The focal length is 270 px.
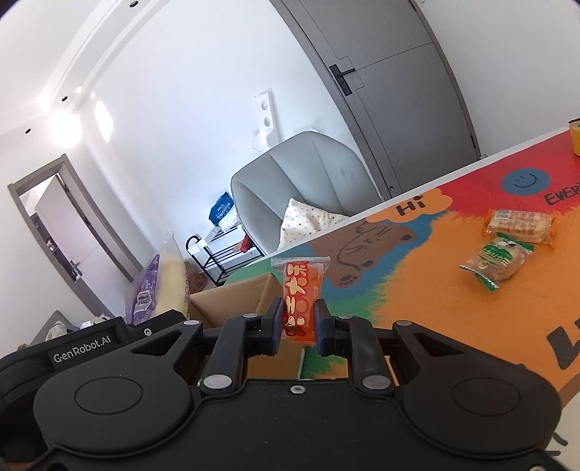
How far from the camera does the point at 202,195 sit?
2.103 metres

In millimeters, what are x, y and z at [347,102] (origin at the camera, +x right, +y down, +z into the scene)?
(318, -890, 1587)

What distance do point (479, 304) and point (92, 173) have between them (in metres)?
3.010

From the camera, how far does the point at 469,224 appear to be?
323 millimetres

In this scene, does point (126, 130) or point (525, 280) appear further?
point (126, 130)

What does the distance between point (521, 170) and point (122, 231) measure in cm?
289.8

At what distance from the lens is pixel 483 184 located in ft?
1.210

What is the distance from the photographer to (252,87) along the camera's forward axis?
1610mm

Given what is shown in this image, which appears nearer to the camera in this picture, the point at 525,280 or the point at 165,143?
the point at 525,280

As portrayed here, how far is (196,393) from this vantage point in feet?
0.170

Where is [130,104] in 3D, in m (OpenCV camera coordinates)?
(-1.393, -1.119, 1.723)

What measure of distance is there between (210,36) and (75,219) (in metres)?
2.177

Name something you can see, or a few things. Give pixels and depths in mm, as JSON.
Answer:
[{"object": "small red-orange snack sachet", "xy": [300, 294], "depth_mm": 133}, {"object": "colourful cartoon table mat", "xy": [435, 290], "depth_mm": 274}]

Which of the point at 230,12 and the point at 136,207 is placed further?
the point at 136,207

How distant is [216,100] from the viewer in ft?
5.514

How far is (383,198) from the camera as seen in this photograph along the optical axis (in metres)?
1.897

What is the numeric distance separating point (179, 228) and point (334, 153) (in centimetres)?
188.9

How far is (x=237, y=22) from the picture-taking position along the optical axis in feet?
4.445
